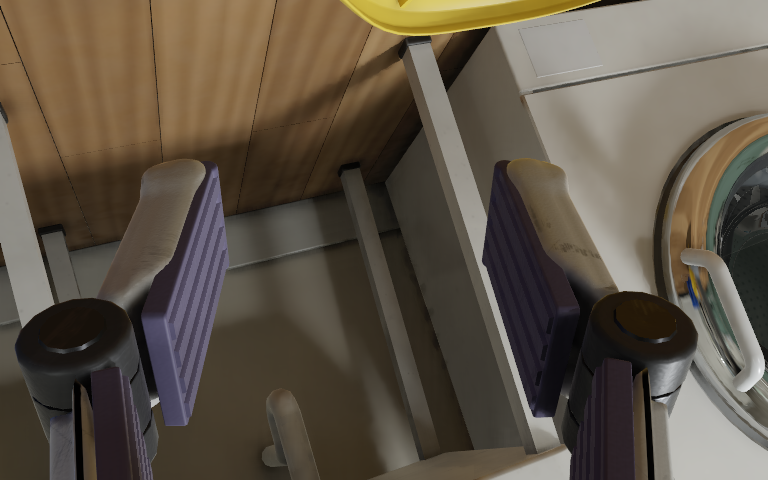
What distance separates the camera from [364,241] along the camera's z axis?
1263mm

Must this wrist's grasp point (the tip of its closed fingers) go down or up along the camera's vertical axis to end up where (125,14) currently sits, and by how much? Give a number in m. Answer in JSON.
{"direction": "up", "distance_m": 0.216}

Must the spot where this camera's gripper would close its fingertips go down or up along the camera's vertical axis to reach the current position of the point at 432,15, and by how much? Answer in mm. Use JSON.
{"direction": "up", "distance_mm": 109}

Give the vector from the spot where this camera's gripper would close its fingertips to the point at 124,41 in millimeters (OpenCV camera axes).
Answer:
(-256, -201, 600)

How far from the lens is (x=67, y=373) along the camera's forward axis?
0.305 feet

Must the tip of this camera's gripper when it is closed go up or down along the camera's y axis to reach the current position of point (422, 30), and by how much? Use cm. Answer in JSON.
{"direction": "up", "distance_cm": 10.0}

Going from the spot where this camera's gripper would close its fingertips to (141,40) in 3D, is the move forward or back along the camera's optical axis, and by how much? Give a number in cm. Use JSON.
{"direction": "forward", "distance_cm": 60.7}

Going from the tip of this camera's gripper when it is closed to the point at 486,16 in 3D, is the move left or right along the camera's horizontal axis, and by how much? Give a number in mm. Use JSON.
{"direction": "right", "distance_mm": 55}

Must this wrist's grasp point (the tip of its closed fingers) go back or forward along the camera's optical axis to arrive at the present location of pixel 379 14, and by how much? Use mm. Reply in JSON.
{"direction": "forward", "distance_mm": 192}

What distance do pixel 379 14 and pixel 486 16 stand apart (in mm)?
61

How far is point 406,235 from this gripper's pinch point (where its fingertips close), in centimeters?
124.0

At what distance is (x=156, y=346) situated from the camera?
106mm

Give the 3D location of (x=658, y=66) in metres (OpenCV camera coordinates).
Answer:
(0.362, -0.229, 0.965)

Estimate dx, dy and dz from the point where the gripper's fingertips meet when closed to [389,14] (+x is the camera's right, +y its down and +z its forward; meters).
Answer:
(0.007, -0.104, 0.197)

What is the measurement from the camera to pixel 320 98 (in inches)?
39.63

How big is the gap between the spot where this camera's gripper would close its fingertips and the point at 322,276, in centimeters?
125.7

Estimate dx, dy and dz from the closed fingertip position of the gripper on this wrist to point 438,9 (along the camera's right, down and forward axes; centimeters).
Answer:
(3.1, -11.2, 21.2)

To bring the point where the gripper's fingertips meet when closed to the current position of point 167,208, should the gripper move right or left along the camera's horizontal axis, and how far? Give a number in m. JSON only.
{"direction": "left", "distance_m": 0.032}
